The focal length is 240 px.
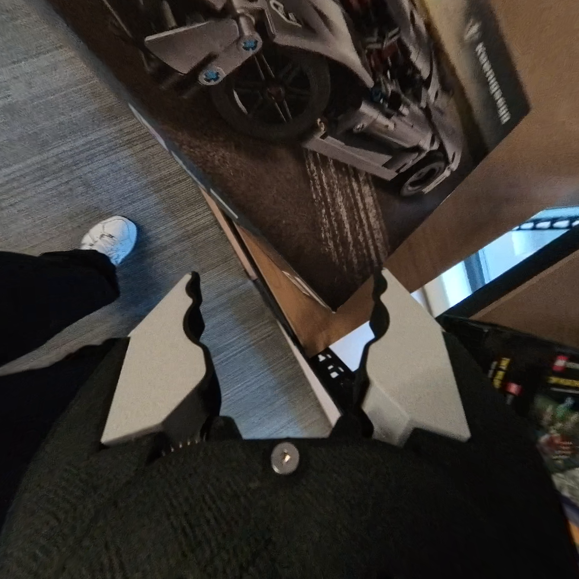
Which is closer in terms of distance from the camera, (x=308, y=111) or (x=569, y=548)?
(x=569, y=548)

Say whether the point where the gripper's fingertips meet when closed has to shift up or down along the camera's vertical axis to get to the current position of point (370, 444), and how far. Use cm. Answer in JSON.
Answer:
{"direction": "down", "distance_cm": 4.7}

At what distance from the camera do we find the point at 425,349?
0.080m

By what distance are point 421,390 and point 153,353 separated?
3.23 inches

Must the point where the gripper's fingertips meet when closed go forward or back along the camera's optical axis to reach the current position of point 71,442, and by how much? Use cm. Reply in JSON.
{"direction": "back", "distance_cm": 9.7}

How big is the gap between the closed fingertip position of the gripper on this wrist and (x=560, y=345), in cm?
28.5

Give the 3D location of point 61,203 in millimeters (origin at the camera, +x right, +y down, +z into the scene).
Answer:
(-691, -261, 735)

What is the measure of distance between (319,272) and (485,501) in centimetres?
15.9

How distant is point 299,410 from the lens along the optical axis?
3.584 ft

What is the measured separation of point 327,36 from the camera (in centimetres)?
16.2

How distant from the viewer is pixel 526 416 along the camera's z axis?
0.776 feet

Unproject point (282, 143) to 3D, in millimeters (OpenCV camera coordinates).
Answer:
(-5, -101, 168)

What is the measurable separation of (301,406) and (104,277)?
89.6cm

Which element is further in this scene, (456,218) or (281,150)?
(456,218)

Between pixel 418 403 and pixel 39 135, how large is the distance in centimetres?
108.3

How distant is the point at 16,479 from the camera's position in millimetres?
200

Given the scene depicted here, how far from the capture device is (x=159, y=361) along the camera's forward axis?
0.251ft

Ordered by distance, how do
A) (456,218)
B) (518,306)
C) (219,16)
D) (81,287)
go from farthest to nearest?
(81,287), (518,306), (456,218), (219,16)

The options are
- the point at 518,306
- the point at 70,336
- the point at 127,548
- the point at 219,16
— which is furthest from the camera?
the point at 70,336

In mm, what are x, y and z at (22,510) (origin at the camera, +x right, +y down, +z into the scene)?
(-51, 42, 46)

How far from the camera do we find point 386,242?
0.676 ft

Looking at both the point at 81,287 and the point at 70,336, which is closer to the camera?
the point at 81,287

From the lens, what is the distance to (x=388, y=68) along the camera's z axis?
0.579 feet

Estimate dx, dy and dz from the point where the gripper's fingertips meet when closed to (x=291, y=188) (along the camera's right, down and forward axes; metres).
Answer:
(0.003, -0.060, 0.022)

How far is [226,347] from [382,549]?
38.10 inches

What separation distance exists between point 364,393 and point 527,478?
36 millimetres

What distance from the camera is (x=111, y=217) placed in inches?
29.62
